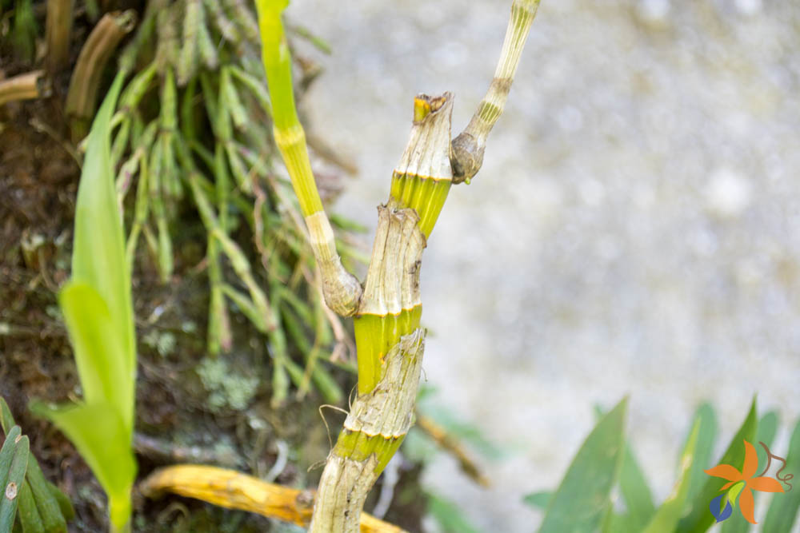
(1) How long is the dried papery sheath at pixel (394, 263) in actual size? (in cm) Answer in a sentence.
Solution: The estimated length of the dried papery sheath at pixel (394, 263) is 3 centimeters.
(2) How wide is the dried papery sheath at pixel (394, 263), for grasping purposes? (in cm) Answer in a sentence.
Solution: The dried papery sheath at pixel (394, 263) has a width of 1 centimeter.
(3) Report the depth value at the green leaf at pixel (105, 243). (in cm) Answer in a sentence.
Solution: The distance between the camera and the green leaf at pixel (105, 243) comes out to 19 centimeters.
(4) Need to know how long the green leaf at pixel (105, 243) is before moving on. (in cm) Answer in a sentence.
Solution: The length of the green leaf at pixel (105, 243) is about 8 centimeters.
